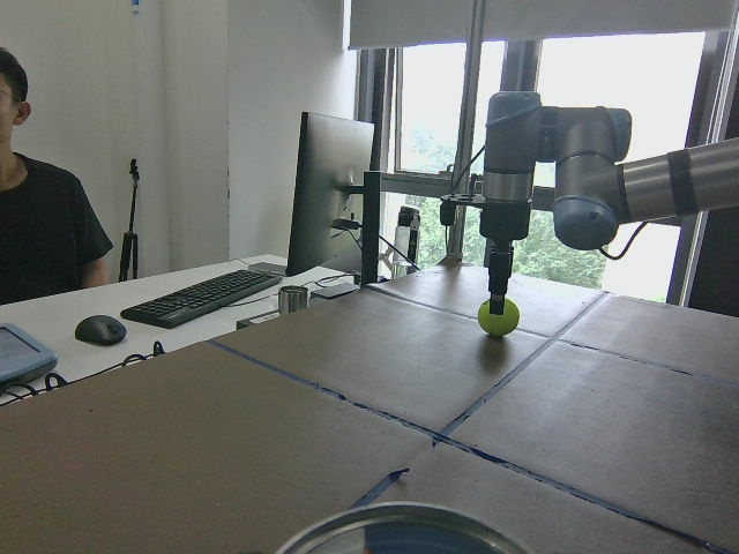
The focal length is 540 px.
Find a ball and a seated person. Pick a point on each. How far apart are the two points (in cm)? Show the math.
Ball: pixel (502, 320), depth ≈ 87.3 cm
Seated person: pixel (34, 230), depth ≈ 130.3 cm
Difference across the image ≈ 105.0 cm
Depth difference = 130.3 − 87.3 = 43.0 cm
Straight-line distance = √(difference across the image² + depth difference²) = √(105.0² + 43.0²) = 113.5 cm
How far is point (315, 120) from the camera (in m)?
1.029
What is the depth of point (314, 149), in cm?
104.6
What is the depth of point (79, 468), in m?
0.497
